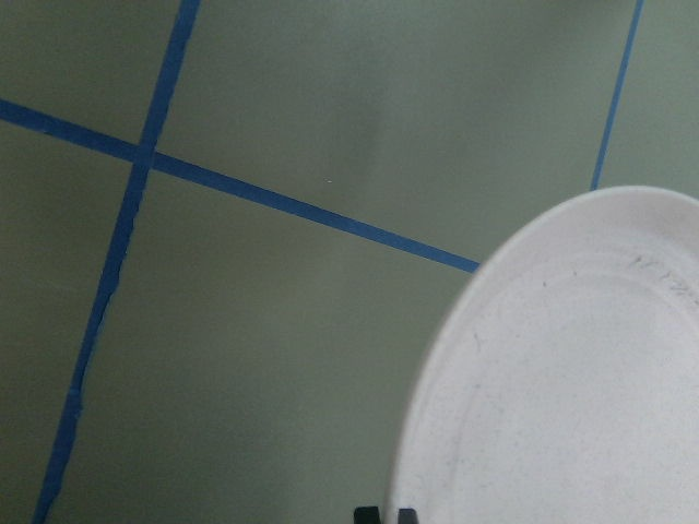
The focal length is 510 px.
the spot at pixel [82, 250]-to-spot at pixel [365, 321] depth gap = 3.9 inches
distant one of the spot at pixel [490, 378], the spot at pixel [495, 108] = the spot at pixel [495, 108]
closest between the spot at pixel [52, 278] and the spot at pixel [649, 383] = the spot at pixel [649, 383]
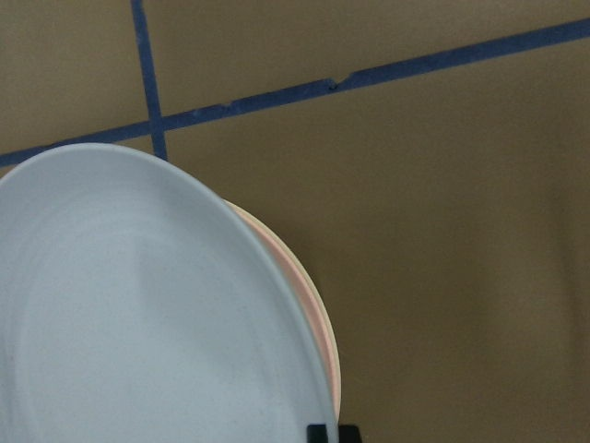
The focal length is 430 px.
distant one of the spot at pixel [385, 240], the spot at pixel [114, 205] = the spot at pixel [385, 240]
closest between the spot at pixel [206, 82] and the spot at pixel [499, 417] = the spot at pixel [499, 417]
